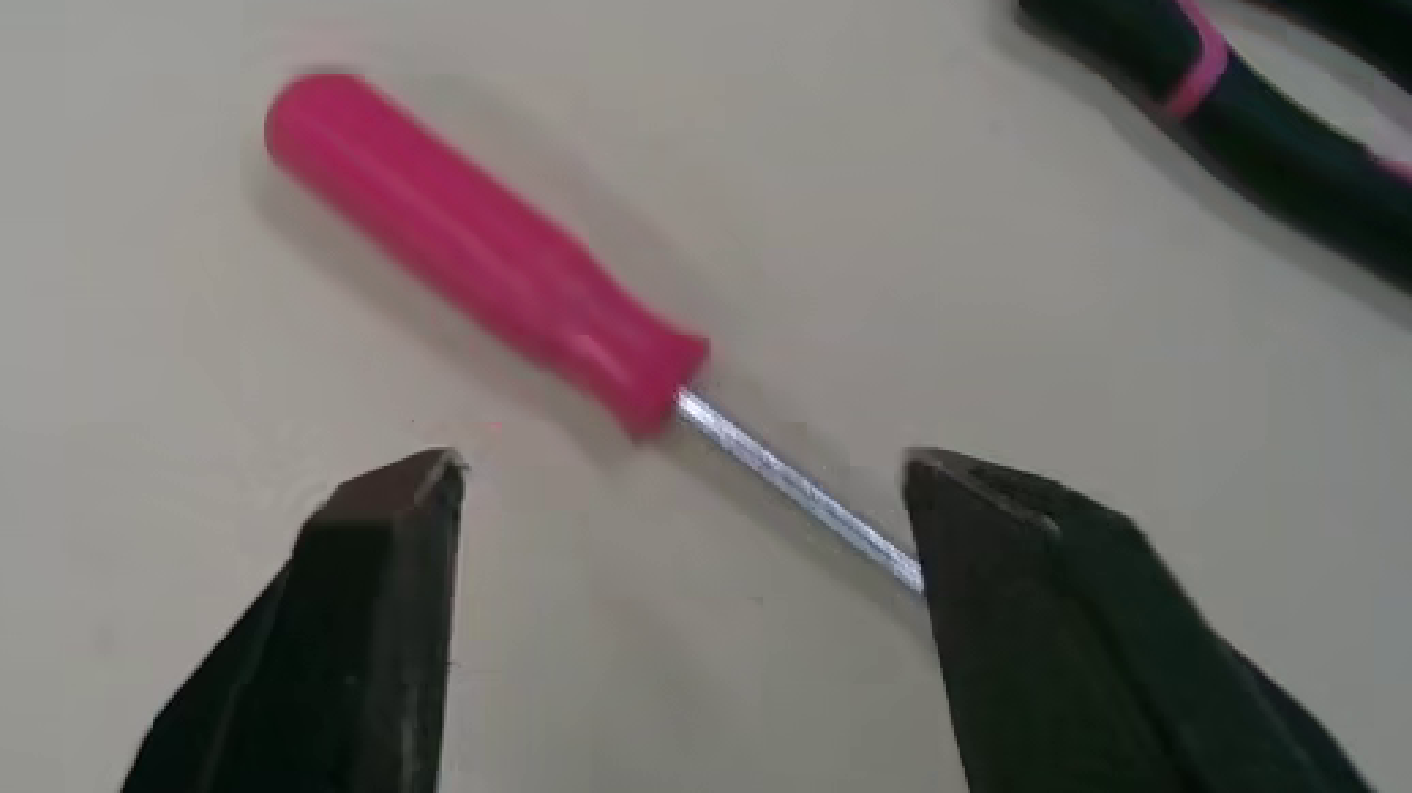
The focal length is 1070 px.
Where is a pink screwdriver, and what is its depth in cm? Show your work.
Position in the image: (481, 254)
Endpoints: (573, 379), (633, 298)
Apparent size = √((633 − 573)² + (379 − 298)²) = 101 px
Actual size ≈ 1.6 cm
Depth = focal length × actual size ÷ apparent size = 1070 × 1.6 ÷ 101 = 17.0 cm
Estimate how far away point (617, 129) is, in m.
0.205
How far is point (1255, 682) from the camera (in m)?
0.066
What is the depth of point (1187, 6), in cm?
18.7
